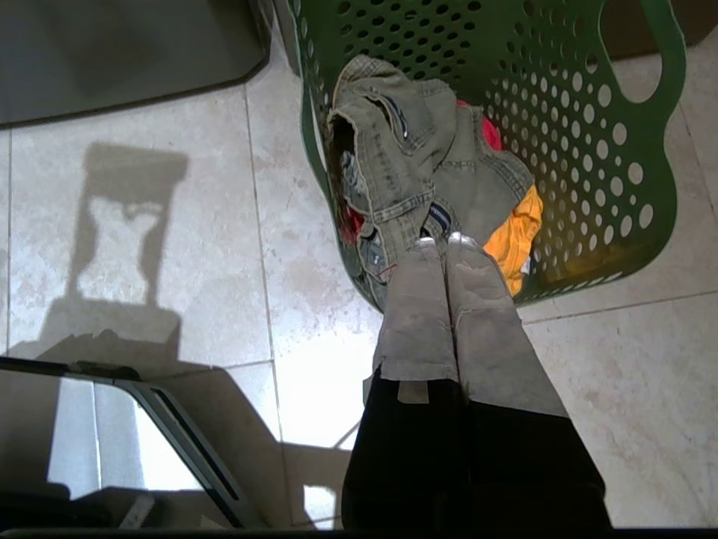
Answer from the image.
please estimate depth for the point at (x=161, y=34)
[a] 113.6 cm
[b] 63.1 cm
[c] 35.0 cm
b
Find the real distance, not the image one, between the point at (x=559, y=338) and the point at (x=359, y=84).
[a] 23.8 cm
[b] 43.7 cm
b
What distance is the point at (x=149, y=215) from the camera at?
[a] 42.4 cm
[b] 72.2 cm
b
